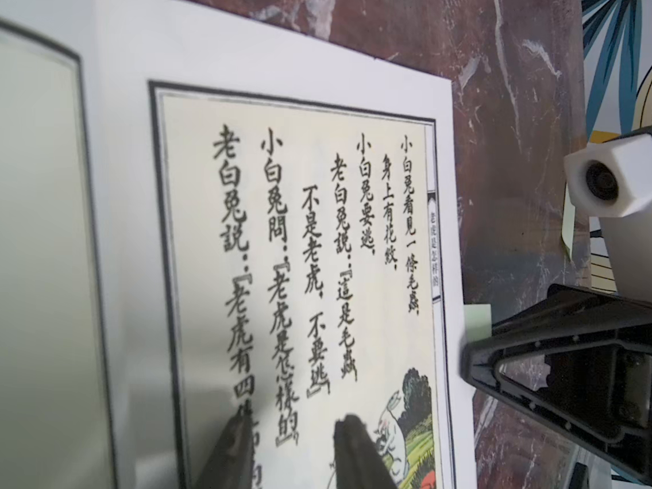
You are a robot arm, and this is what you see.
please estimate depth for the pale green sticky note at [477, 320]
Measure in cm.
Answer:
The pale green sticky note at [477, 320] has a depth from the camera of 20.7 cm.
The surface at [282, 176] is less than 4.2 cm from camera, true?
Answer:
no
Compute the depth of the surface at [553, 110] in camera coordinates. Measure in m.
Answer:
Measured from the camera, the surface at [553, 110] is 0.358 m away.
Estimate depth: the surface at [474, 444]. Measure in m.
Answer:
In camera coordinates, the surface at [474, 444] has a depth of 0.214 m.
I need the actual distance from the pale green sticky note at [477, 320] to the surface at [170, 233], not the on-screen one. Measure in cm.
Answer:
As the crow flies, the pale green sticky note at [477, 320] to the surface at [170, 233] is 17.1 cm.
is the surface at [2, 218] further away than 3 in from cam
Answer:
no
